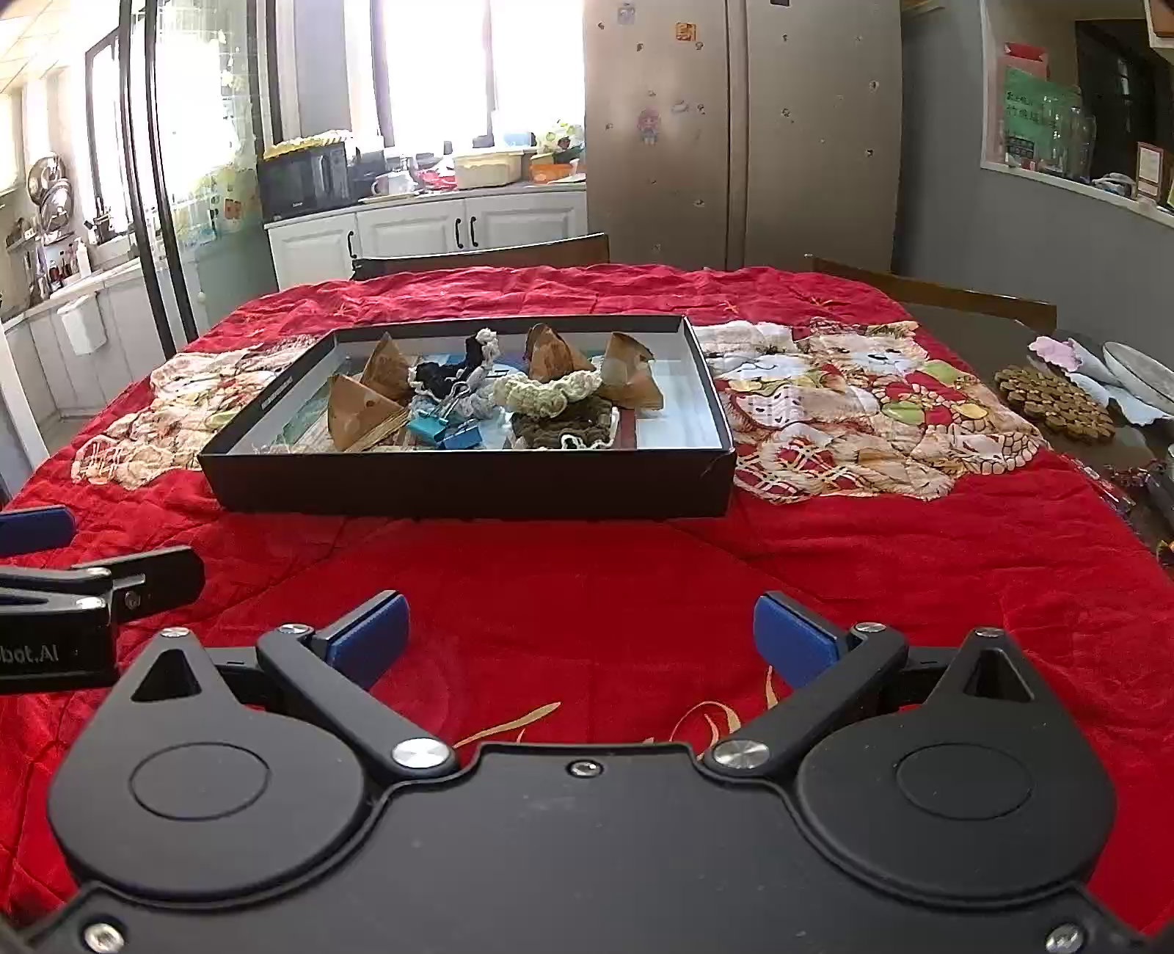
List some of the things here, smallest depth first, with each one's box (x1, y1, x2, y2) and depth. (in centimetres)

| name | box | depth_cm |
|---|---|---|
| black shallow box | [199, 315, 735, 519] | 26.4 |
| brown paper piece | [327, 375, 404, 451] | 33.7 |
| brown paper piece | [597, 332, 664, 410] | 36.4 |
| brown paper piece | [525, 324, 594, 383] | 38.4 |
| brown paper piece | [360, 333, 412, 404] | 38.4 |
| wooden chair | [805, 255, 1057, 335] | 66.8 |
| wooden chair | [352, 233, 610, 281] | 86.4 |
| silver refrigerator | [584, 0, 902, 271] | 124.8 |
| black microwave | [258, 142, 357, 222] | 176.3 |
| white plastic container | [453, 148, 525, 189] | 179.0 |

